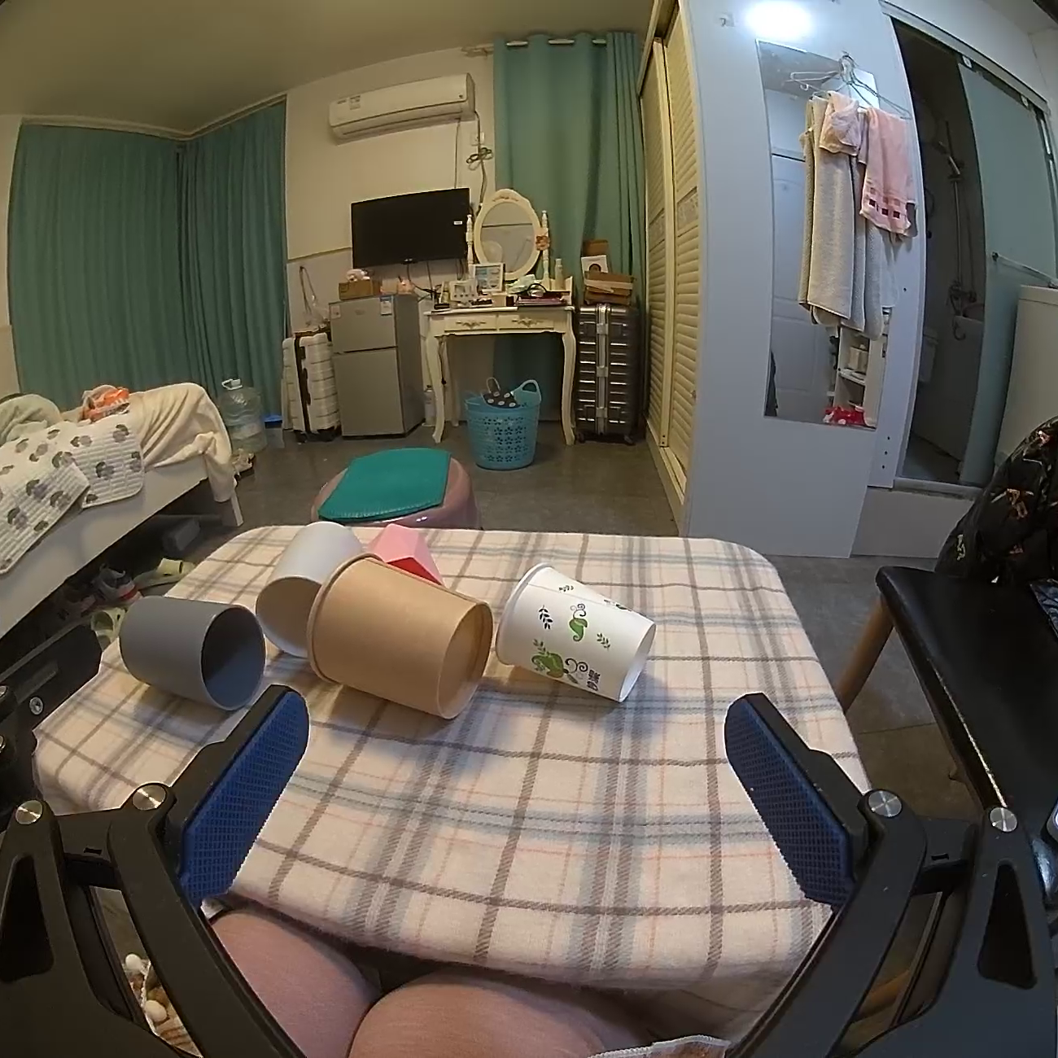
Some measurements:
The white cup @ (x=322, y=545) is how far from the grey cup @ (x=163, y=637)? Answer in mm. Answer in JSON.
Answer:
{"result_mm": 142}
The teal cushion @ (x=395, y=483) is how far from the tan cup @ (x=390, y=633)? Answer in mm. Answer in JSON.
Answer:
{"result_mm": 546}
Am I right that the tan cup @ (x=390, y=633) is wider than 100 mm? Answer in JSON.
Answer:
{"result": false}
